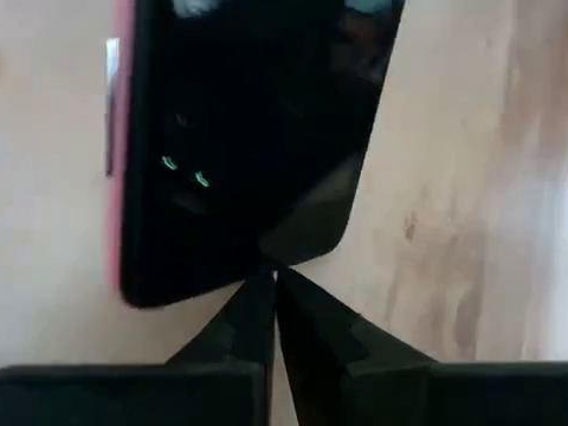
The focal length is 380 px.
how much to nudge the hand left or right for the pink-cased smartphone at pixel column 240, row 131 11 millimeters to the left.
